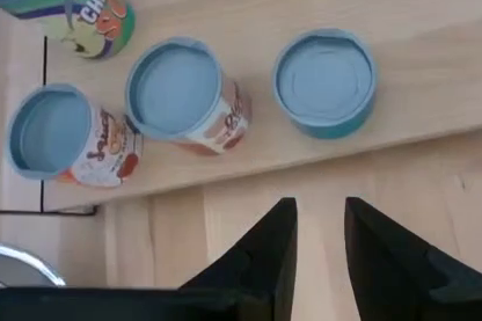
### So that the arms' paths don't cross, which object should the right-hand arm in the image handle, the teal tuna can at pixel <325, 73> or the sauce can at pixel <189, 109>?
the teal tuna can

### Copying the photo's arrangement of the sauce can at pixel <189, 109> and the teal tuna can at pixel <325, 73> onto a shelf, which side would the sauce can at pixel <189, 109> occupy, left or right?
left

